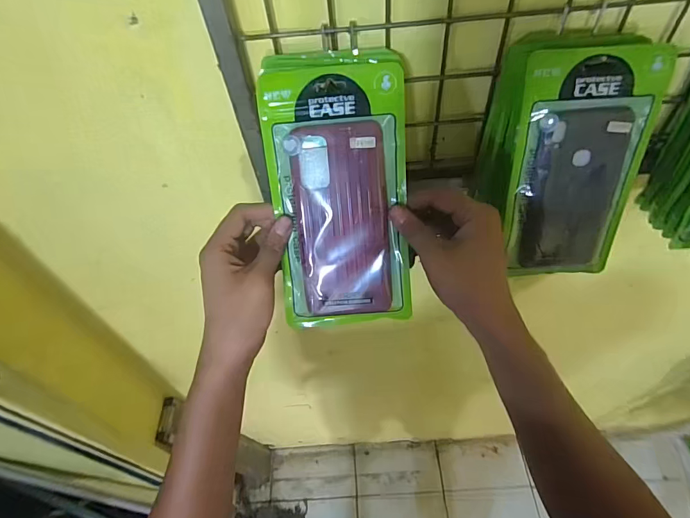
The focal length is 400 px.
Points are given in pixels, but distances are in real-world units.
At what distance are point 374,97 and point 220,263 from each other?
0.587 feet

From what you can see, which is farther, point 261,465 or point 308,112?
point 261,465

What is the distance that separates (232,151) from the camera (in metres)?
0.453

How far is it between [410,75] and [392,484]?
4.487 feet

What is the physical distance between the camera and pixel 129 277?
0.611 metres

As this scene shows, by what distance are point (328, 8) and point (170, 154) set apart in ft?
0.770

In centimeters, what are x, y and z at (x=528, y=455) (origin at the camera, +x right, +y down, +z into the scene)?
(16.4, 17.5, 35.7)

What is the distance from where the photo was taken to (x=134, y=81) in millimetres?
386

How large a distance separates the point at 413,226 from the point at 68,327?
2.101 ft

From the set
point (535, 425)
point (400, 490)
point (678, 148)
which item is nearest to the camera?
point (535, 425)

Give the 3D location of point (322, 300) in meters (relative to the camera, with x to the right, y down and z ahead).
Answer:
(-0.020, 0.036, 0.353)

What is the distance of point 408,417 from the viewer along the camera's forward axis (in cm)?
129.3

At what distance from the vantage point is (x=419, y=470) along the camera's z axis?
4.545 feet

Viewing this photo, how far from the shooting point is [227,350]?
30.7cm

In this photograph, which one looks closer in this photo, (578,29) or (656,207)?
(578,29)

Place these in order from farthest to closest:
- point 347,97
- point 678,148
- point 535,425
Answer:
point 678,148
point 535,425
point 347,97

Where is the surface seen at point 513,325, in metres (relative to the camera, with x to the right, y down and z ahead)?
(0.133, 0.053, 0.316)

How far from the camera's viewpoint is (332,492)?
1366mm

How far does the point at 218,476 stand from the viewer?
32.5cm

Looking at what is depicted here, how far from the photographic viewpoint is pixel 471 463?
1.370 meters

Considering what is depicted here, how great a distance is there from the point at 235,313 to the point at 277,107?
0.162 metres

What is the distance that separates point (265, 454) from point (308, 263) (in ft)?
4.255

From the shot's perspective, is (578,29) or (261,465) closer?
(578,29)
